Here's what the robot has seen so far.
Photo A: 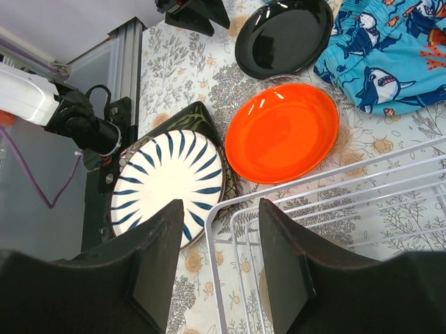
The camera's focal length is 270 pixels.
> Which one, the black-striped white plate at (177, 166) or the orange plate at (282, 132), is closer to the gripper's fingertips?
The orange plate.
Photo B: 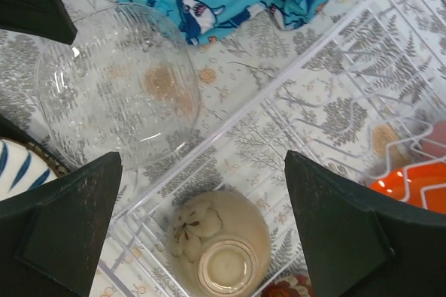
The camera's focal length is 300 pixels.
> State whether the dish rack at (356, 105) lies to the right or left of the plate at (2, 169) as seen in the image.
Right.
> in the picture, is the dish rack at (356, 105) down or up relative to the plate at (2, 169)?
Up.
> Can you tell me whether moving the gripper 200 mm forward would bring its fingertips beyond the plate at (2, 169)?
Yep.
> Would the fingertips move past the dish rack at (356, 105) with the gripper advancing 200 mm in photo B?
Yep.
